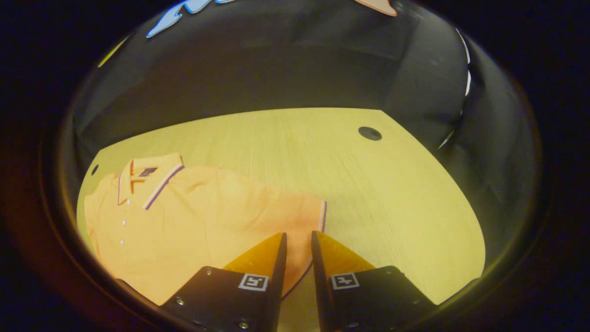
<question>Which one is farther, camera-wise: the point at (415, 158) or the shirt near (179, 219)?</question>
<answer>point at (415, 158)</answer>
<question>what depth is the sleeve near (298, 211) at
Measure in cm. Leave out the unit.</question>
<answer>16.6</answer>
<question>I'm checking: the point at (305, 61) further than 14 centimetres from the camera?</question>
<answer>Yes.</answer>
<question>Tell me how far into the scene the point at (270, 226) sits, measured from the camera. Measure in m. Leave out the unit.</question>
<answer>0.155</answer>
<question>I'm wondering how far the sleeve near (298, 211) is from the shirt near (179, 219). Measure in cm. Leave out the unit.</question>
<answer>15.2</answer>
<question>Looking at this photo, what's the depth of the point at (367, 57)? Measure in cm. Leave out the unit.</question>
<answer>26.4</answer>
